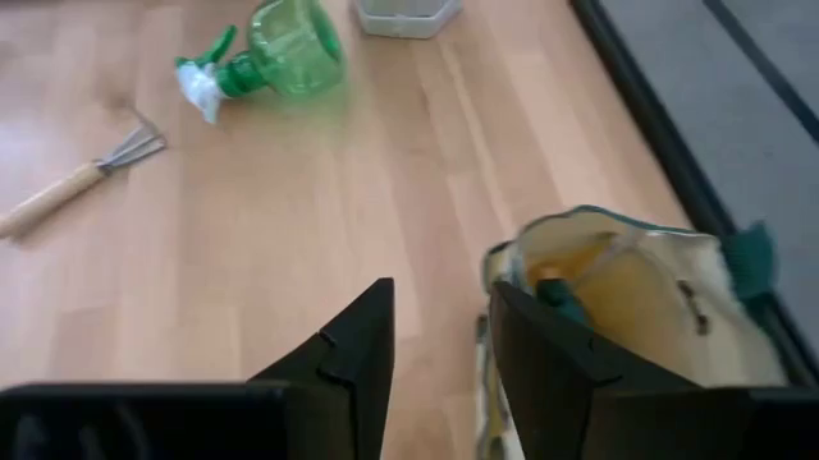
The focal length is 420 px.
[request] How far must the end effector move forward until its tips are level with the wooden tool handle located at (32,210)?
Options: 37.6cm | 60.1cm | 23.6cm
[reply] 23.6cm
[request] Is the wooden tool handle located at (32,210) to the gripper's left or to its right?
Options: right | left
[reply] left
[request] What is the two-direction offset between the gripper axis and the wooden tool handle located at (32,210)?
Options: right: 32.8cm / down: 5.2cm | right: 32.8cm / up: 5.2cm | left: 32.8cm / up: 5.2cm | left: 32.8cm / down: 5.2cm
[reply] left: 32.8cm / down: 5.2cm
